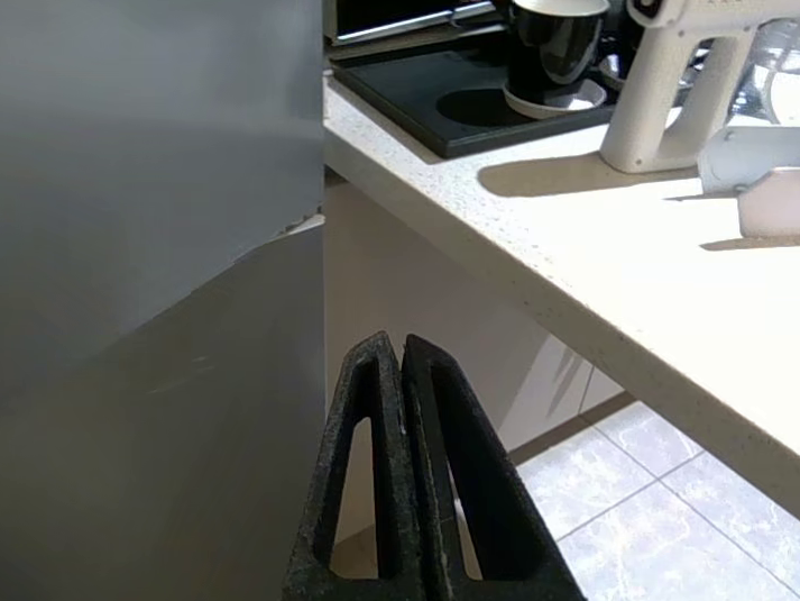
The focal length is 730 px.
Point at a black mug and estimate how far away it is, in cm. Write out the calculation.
Location: (555, 12)
Edges: (511, 44), (598, 46)
Size in pixels = √((598 − 511)² + (46 − 44)²) = 87 px
Actual size ≈ 8.3 cm
Distance = focal length × actual size / size in pixels = 730 × 8.3 / 87 = 69.6 cm
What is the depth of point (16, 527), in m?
0.726
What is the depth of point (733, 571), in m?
1.359
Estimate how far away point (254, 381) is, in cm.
79.7
